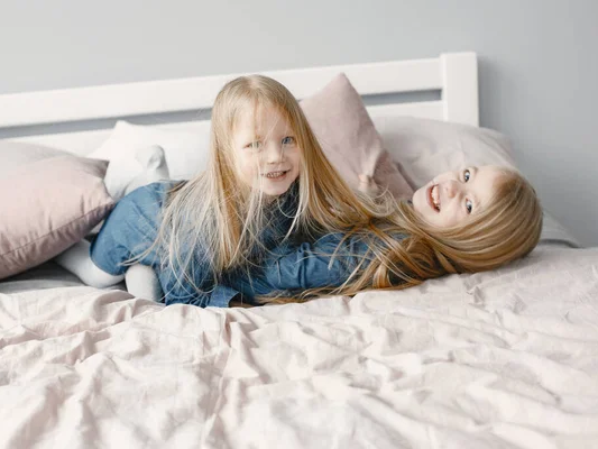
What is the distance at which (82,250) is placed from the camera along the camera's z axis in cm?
157

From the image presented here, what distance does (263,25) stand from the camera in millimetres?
2119

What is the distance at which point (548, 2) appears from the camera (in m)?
2.18

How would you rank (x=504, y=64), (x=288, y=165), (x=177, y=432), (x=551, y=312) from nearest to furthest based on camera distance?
(x=177, y=432)
(x=551, y=312)
(x=288, y=165)
(x=504, y=64)

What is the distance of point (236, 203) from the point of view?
4.42ft

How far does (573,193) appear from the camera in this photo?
230 cm

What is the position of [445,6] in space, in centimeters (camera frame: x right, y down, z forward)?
(47, -70, 216)

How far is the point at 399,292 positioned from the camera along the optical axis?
1.27m

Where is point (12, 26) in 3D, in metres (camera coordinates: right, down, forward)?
(-0.89, -0.61, 2.07)

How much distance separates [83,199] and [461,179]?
83cm

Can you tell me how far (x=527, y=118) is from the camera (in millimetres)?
2243

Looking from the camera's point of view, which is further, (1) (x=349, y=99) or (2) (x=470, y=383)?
(1) (x=349, y=99)

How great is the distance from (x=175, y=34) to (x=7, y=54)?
527mm

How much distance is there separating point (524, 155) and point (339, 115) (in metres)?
0.82

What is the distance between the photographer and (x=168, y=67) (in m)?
2.12

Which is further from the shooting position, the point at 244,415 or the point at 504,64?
the point at 504,64

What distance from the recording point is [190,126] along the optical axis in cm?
208

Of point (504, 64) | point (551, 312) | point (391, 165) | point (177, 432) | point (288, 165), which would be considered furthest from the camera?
point (504, 64)

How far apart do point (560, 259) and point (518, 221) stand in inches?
4.9

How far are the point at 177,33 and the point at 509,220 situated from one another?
4.10 feet

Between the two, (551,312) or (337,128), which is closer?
(551,312)

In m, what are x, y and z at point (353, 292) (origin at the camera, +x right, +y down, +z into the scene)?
(0.11, 0.13, 1.31)

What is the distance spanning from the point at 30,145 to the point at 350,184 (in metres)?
0.90
